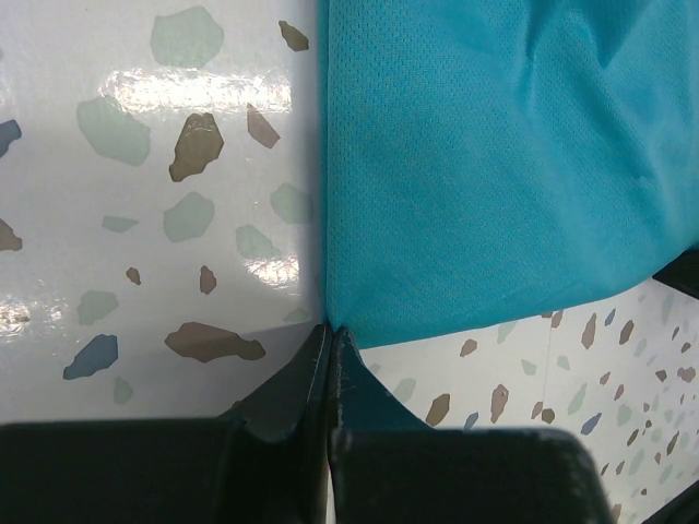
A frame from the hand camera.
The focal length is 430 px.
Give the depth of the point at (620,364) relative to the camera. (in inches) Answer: The point at (620,364) sits about 10.3 in away.
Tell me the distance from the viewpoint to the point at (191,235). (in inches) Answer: Somewhere near 4.8 in.
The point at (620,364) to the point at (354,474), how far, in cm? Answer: Close to 28.7 cm.
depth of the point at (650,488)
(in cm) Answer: 32.5 cm.
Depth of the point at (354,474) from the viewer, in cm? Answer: About 3.1 cm.
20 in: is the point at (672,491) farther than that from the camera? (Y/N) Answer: N
